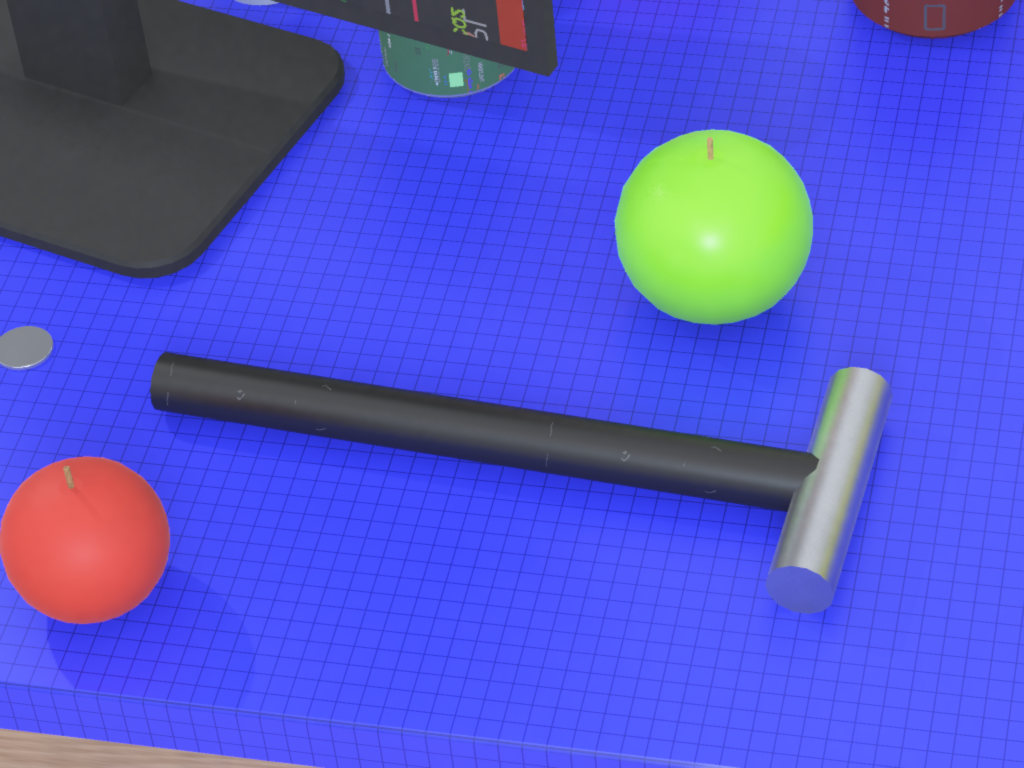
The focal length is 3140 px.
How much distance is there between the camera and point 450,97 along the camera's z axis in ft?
4.730

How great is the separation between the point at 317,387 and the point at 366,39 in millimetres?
260

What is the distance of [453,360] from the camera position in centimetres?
132.1

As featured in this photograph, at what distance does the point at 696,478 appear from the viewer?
4.054 feet

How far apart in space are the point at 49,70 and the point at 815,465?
439 mm

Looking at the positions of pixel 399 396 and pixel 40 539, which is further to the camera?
pixel 399 396

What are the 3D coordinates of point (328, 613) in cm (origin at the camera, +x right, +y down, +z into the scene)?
(-7.2, 9.0, 122.5)

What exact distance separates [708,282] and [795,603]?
149 mm

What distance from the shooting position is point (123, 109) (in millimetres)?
1442

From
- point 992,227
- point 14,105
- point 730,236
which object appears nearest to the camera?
point 730,236

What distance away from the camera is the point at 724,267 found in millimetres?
1274

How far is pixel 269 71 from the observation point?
145.3 cm

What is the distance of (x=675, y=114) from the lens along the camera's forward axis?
1423 mm

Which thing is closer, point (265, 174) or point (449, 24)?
point (449, 24)

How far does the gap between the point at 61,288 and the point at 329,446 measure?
16.2cm

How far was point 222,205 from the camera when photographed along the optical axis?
1388 mm

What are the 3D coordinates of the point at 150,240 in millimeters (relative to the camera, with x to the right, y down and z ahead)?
(-159, -63, 1375)

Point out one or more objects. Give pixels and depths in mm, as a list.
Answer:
- hammer (581,449): 1247 mm
